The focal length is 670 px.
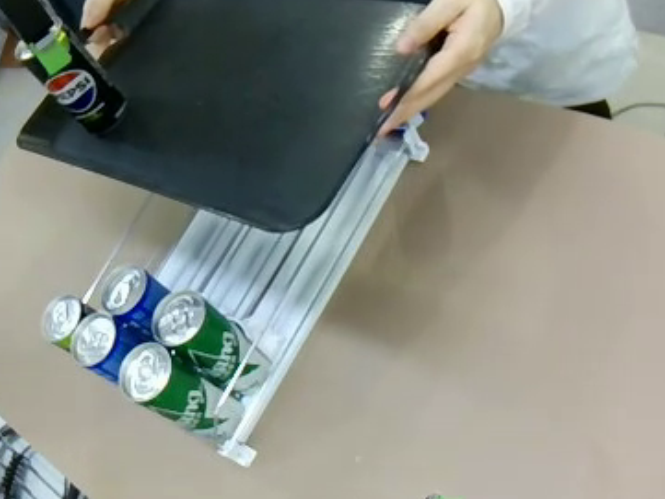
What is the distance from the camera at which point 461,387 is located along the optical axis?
57.5 cm

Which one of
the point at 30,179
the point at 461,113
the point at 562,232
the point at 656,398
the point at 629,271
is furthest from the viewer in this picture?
the point at 30,179

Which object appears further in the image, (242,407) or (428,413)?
(242,407)

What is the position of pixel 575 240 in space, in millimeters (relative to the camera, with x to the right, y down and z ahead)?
(228, -11, 604)

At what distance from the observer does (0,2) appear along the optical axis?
44.1 cm

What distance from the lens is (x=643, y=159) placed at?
24.25 inches

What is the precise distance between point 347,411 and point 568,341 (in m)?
0.209

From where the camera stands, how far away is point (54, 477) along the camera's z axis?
85.2cm

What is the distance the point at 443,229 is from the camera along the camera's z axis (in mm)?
660

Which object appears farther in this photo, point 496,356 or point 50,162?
point 50,162

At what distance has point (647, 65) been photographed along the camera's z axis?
5.687 feet

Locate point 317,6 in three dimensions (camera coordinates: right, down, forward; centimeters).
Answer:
(-1.0, -23.0, 60.9)

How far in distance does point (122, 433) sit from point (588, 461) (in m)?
0.471

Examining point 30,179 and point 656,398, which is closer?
point 656,398

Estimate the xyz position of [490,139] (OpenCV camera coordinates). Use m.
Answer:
(0.168, -0.117, 0.693)

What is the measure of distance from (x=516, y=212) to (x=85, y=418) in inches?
20.30

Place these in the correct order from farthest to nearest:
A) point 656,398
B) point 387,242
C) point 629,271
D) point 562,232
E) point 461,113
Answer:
point 461,113
point 387,242
point 562,232
point 629,271
point 656,398

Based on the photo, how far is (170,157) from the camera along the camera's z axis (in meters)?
0.571

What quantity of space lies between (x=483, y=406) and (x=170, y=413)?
0.268 meters

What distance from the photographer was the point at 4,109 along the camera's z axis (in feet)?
9.549

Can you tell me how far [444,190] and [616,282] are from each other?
0.200 meters

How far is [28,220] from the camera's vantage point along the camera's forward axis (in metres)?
0.932

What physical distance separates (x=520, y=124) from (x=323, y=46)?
0.238m
